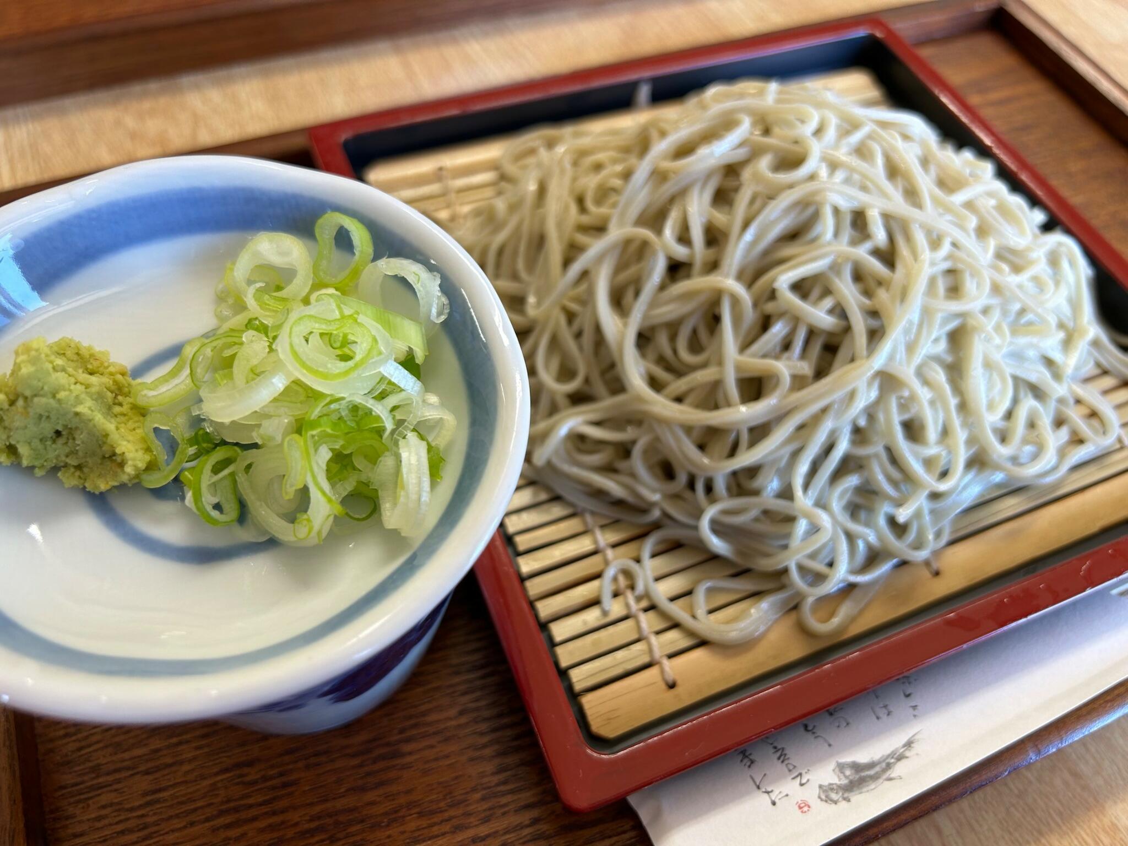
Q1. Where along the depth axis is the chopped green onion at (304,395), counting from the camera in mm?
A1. About 133 mm.

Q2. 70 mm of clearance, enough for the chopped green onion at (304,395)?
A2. Yep.

